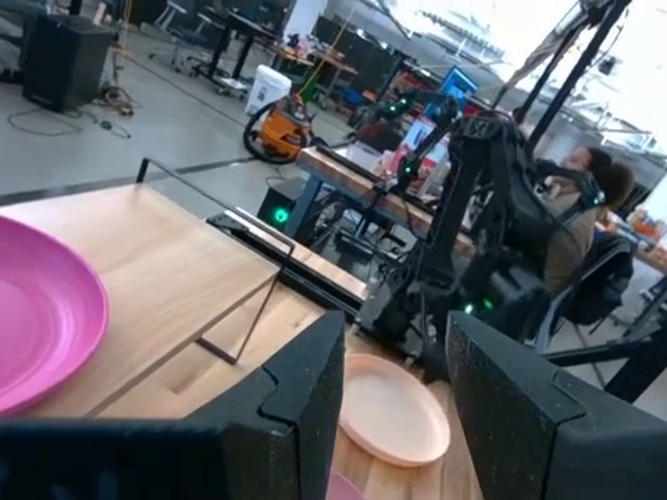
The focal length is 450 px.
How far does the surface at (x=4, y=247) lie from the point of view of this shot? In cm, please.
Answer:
31.3
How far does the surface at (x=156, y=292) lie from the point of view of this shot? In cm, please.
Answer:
39.5
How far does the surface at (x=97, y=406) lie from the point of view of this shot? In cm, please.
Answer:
28.3
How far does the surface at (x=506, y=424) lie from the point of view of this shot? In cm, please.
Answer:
7.2
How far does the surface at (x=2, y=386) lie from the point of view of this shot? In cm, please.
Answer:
25.7
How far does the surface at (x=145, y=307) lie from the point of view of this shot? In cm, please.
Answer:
37.4
